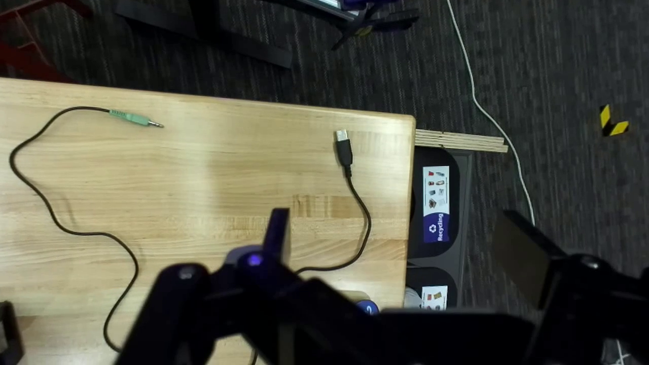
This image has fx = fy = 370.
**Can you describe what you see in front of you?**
I'm looking down at a light wooden table with two dark cables on it, one ending in a green audio-style plug and the other in a black USB plug. Beside the table are dark bins with labels, one reading "Recycling", on a dark carpet with a white cable running across it. Parts of my black gripper show along the bottom of the view.

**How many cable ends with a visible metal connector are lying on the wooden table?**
Two.

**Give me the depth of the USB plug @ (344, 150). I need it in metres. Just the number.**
0.43

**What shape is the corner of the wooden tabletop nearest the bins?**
It is a nearly square corner, only slightly rounded.

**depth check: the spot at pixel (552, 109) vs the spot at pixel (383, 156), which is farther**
spot at pixel (552, 109)

